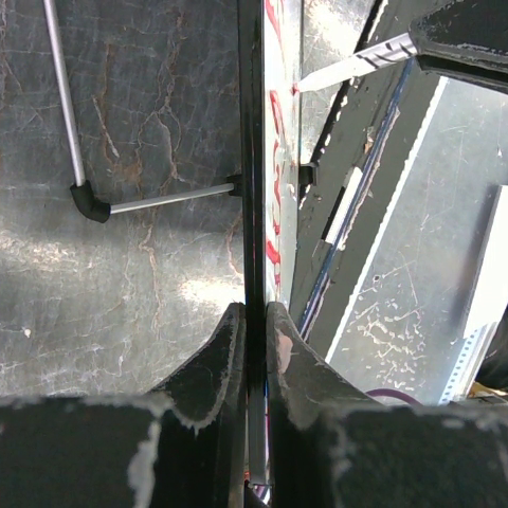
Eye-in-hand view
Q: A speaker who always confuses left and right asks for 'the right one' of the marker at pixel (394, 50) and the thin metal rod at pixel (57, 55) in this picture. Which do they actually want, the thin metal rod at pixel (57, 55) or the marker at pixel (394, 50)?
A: the thin metal rod
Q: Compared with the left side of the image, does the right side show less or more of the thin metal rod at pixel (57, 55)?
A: less
